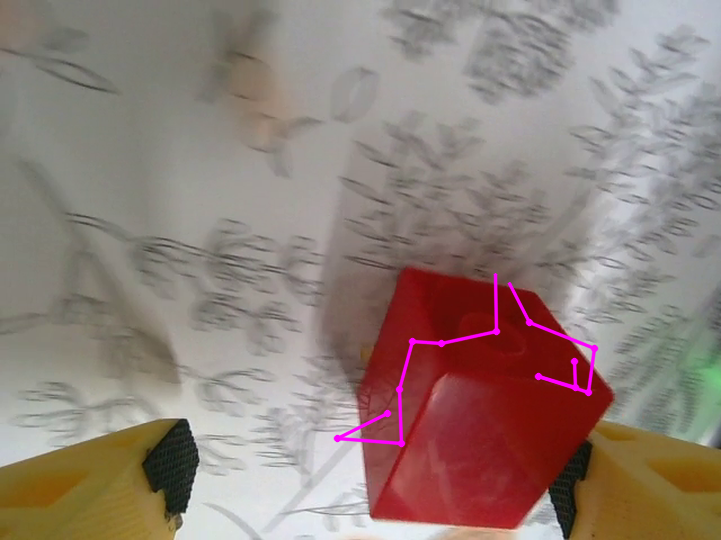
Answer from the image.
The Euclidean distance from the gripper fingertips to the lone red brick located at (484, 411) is 3.2 centimetres.
